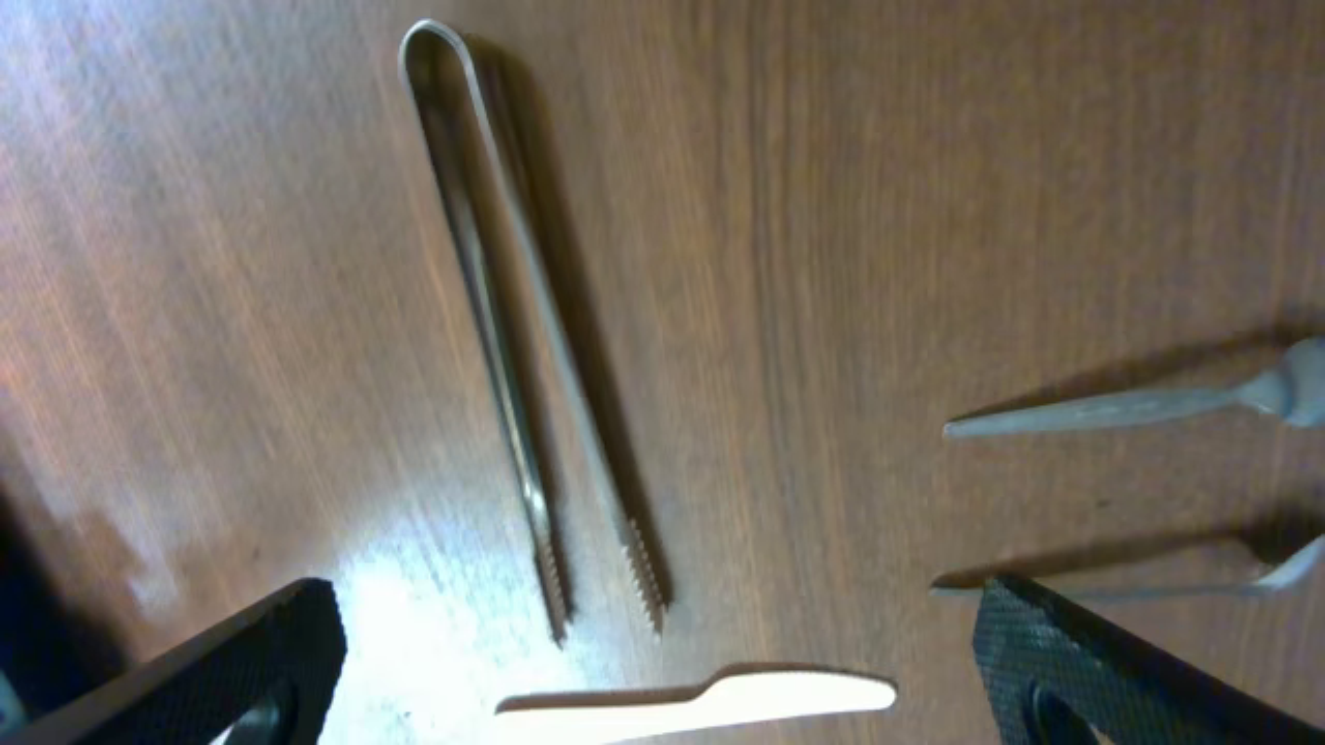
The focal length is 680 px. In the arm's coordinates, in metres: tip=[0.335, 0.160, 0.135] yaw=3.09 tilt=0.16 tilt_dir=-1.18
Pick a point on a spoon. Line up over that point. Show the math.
Spoon: pixel (1286, 392)
Where the gripper would land: (691, 343)
Gap right in the image ≈ 0.198 m
Gap up in the image ≈ -0.011 m
Image right, in the arm's axes = (cos(yaw), sin(yaw)) = (cos(3.09), sin(3.09)) = (-0.999, 0.052)
Image up, in the arm's axes = (-sin(yaw), cos(yaw)) = (-0.052, -0.999)
Move = gap right × image right + gap up × image up = 0.198 × (-0.999, 0.052) + (-0.011) × (-0.052, -0.999) = (-0.197, 0.021) m
Target = tip + move = (0.335, 0.160) + (-0.197, 0.021) = (0.138, 0.181) m
Length of the move = √((-0.197)² + 0.021²) = 0.198 m
Lined up already (within 0.02 m)? 0.198 ≥ 0.02, so no
